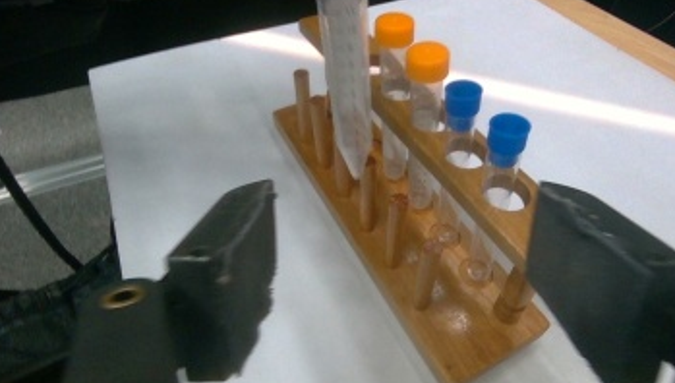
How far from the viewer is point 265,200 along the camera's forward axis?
9.4cm

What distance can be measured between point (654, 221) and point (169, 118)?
384mm

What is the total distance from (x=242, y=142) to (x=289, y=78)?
0.307 feet

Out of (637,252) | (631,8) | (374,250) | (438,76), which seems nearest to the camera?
(637,252)

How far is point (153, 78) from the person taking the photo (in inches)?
16.06

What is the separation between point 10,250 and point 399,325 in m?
1.157

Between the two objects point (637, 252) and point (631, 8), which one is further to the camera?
point (631, 8)

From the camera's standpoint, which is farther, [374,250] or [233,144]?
[233,144]

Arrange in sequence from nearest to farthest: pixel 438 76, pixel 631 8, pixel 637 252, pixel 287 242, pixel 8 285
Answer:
pixel 637 252 → pixel 438 76 → pixel 287 242 → pixel 8 285 → pixel 631 8

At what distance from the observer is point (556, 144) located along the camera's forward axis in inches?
13.12

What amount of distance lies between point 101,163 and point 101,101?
0.971 metres

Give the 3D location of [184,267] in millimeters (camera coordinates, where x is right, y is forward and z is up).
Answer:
(-25, 70, -13)

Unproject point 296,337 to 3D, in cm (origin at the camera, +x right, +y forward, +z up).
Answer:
(-2.2, 23.6, -8.1)

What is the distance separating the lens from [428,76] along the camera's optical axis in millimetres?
194

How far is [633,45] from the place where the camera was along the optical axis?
46.5 cm

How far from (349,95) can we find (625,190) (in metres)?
0.254

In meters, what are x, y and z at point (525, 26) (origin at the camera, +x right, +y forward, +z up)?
(0.212, 0.460, 0.187)

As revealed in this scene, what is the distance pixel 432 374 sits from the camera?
220 mm

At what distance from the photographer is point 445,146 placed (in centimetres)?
20.4

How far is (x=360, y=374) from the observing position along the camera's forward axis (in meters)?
0.222

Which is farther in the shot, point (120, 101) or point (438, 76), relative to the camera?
point (120, 101)

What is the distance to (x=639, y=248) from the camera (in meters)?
0.070

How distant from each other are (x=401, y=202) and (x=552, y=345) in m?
0.121
